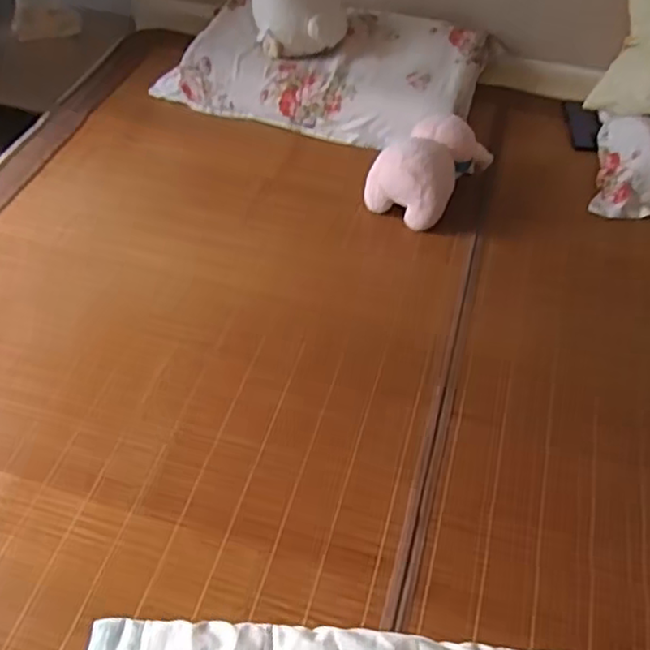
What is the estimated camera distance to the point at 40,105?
163.9 centimetres

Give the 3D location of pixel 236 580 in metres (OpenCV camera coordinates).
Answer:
(-0.100, 0.288, 0.728)

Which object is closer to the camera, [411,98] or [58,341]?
[58,341]

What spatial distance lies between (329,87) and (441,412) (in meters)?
0.694

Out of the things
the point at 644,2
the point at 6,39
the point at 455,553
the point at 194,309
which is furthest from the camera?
the point at 6,39

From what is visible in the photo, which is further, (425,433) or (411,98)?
(411,98)

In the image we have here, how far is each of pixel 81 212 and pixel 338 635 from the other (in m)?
0.839

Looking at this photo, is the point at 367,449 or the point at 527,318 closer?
the point at 367,449

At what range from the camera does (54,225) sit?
1.112 meters

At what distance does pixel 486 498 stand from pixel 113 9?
1565mm

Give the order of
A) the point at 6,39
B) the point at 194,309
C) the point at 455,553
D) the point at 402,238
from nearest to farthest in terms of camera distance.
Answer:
the point at 455,553
the point at 194,309
the point at 402,238
the point at 6,39

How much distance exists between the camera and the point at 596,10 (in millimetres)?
1500

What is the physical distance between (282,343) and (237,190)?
1.269ft

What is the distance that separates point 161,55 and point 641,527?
119.3 centimetres

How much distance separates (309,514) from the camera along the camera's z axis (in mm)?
780

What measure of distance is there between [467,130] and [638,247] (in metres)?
0.360

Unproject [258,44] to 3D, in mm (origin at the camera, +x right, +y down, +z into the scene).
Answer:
(-132, -557, 1277)

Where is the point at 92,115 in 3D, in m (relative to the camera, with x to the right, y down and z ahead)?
(-0.457, -0.410, 1.263)

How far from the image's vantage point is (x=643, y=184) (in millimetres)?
1157

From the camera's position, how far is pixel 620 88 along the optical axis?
48.71 inches

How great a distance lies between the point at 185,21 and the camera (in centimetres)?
158.7

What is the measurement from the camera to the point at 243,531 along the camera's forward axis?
2.519 ft

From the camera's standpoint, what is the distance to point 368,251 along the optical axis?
42.43 inches
